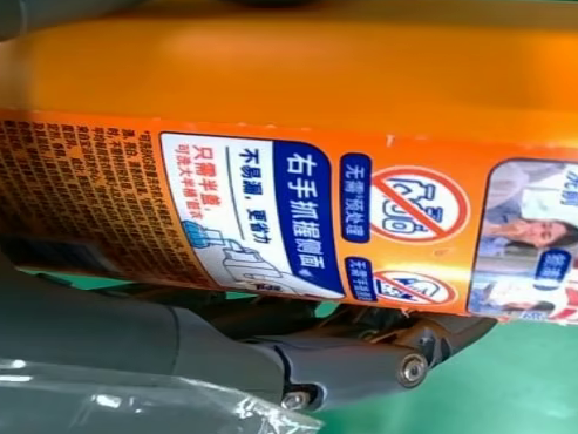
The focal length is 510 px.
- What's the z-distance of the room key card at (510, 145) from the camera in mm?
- Not in the image.
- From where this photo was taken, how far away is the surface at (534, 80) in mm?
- 72 millimeters.
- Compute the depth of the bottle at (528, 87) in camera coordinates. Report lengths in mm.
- 72 millimeters.
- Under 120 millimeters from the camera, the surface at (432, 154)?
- Yes.
